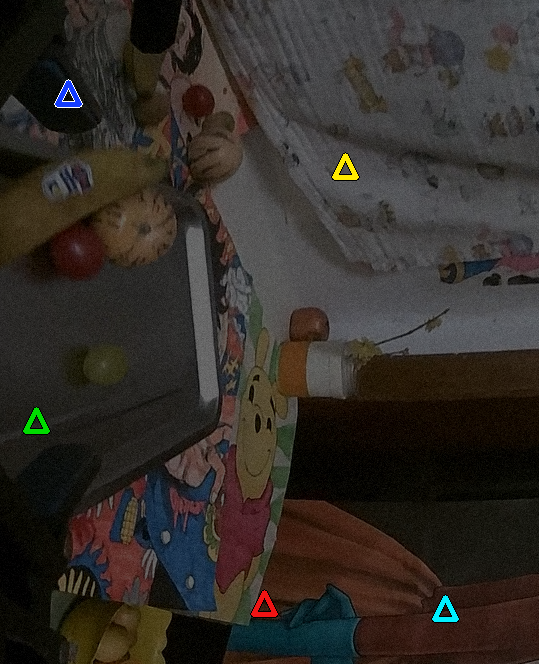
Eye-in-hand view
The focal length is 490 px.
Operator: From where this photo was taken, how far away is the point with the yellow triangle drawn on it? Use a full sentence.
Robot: From the lens, the point with the yellow triangle drawn on it is about 550 mm away.
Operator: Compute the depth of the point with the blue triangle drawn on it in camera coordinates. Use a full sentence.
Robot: The distance between the lens and the point with the blue triangle drawn on it is 92 mm.
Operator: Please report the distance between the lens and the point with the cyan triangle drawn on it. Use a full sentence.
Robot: The point with the cyan triangle drawn on it appears at a camera distance of 685 mm.
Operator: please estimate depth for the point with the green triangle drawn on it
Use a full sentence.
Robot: Along the camera's viewing axis, the point with the green triangle drawn on it is 239 mm out.
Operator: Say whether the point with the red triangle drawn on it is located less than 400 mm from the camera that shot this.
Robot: No
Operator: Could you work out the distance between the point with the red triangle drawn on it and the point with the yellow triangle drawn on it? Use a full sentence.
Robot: The estimated distance from the point with the yellow triangle drawn on it to the point with the red triangle drawn on it is 710 mm.
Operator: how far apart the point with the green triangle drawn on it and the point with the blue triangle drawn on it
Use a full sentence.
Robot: Measured point to point, the point with the green triangle drawn on it and the point with the blue triangle drawn on it are 196 mm apart.
